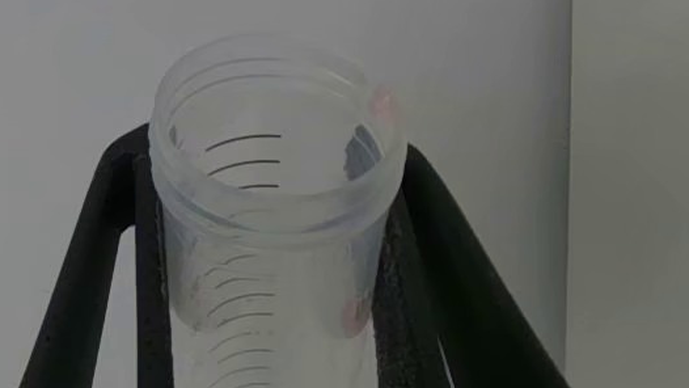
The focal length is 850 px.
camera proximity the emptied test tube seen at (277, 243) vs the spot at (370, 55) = The emptied test tube seen at (277, 243).
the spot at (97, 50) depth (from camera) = 34.3 centimetres.
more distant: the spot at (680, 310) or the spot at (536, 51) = The spot at (536, 51).
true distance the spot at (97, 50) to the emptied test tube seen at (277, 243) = 26.5 centimetres.
